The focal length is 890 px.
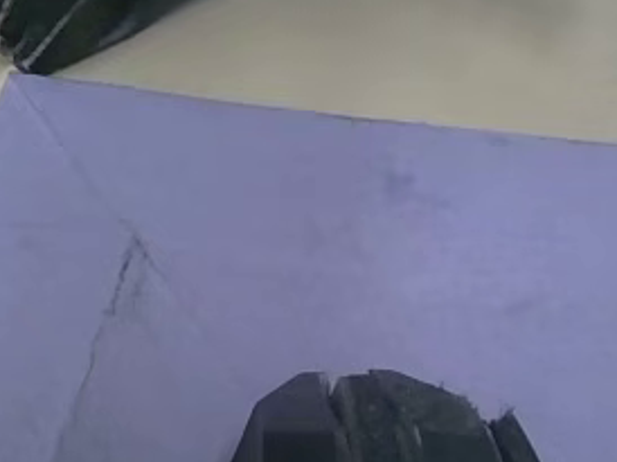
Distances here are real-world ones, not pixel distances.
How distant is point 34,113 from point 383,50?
0.167 feet

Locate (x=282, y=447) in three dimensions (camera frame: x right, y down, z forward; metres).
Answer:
(-0.002, 0.017, 0.069)

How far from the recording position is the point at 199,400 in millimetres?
96

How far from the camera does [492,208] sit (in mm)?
115

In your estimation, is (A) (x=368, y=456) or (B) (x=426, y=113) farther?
(B) (x=426, y=113)

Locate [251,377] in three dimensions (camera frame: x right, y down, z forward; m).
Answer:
(-0.006, 0.017, 0.099)

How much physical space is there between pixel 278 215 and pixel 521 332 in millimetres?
33

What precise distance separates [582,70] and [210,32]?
0.055 metres

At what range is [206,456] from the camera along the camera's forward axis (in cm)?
9.1

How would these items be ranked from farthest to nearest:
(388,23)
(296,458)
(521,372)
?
(388,23)
(521,372)
(296,458)

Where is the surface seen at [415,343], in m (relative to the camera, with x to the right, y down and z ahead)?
(0.012, 0.013, 0.103)

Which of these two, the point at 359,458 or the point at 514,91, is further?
the point at 514,91

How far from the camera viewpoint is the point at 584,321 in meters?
0.105

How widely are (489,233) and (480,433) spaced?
0.046 metres

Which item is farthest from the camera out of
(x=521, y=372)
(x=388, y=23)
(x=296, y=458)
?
(x=388, y=23)

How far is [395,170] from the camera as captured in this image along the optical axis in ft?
0.387

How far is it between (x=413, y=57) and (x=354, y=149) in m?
0.023

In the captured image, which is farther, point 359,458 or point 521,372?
point 521,372

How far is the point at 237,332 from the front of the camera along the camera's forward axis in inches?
4.06

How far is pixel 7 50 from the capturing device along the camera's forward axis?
125 mm

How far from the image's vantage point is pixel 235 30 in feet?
0.436

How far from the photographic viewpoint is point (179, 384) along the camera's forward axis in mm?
98

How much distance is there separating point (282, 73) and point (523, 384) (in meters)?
0.057
